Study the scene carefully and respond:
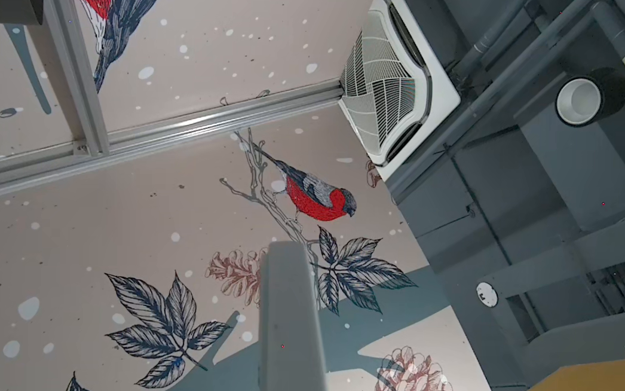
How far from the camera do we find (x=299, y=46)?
0.822 m

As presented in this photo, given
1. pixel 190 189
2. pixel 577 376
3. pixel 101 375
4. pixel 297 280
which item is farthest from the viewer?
pixel 577 376

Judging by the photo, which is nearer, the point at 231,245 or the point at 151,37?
the point at 151,37

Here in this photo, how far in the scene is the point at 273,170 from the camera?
33.18 inches

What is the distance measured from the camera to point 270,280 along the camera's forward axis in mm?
95

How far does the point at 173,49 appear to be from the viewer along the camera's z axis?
66.8 centimetres

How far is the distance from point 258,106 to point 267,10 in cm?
21.1

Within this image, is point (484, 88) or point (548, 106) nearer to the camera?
point (548, 106)

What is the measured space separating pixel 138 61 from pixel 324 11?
337mm

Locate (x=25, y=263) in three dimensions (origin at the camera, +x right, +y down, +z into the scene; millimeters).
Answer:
(-474, 106, 624)

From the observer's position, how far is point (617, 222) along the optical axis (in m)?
1.834

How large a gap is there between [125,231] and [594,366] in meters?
1.951

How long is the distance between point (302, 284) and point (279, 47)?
752 mm

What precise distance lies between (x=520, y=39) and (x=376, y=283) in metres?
1.811

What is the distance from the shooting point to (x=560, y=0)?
1898 mm

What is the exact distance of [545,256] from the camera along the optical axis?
212.8cm

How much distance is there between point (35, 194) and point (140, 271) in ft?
0.736

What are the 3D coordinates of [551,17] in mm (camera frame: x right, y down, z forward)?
(1045, -716, 1971)

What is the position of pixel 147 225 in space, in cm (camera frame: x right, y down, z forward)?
(-30.2, 5.3, 71.2)

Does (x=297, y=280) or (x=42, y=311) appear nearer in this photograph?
(x=297, y=280)

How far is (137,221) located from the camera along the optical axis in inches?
27.96

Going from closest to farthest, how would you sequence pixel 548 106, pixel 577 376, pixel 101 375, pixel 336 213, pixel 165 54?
pixel 101 375, pixel 165 54, pixel 336 213, pixel 577 376, pixel 548 106

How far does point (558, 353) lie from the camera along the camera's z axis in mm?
1928
